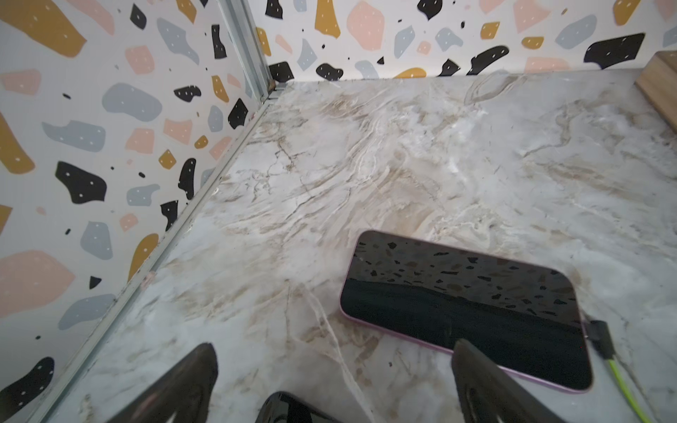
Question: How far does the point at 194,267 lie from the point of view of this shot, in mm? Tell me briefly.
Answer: I'd say 217 mm.

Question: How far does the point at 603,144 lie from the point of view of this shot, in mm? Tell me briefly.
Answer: I'd say 231 mm.

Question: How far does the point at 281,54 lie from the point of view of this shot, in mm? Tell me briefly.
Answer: I'd say 423 mm.

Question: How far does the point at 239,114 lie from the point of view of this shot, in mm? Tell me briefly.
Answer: I'd say 429 mm.

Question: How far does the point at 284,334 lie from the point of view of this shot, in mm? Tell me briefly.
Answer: I'd say 171 mm.

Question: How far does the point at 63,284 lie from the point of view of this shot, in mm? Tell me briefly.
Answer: I'd say 226 mm.

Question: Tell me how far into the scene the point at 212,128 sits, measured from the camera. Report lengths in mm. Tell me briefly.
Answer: 373 mm, roughly.

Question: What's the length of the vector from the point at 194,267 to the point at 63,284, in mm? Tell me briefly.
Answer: Just about 132 mm.

